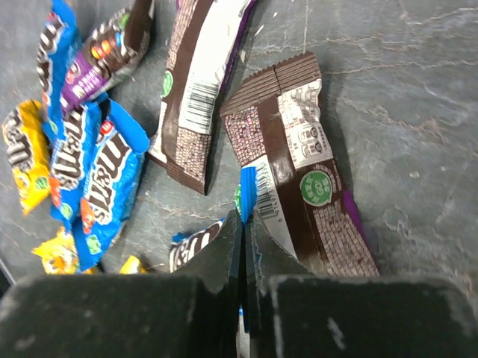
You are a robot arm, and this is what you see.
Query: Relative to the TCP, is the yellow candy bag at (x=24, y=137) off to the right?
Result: No.
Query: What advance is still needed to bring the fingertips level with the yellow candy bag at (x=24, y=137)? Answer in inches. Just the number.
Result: 6
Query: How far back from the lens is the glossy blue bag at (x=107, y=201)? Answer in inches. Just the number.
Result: 10
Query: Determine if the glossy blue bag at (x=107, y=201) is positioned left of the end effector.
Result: Yes.
